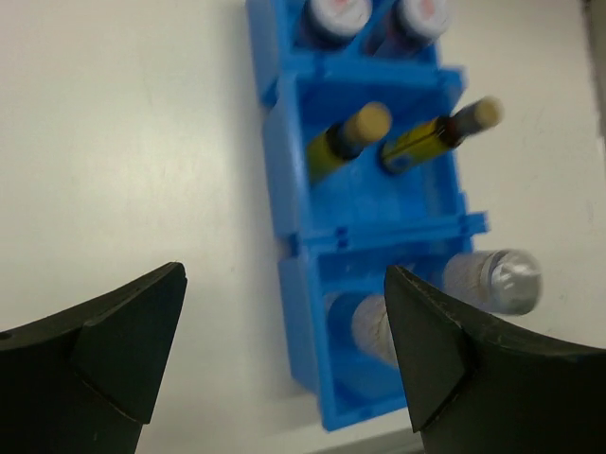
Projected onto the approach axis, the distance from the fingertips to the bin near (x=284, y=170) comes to 18.6 cm.
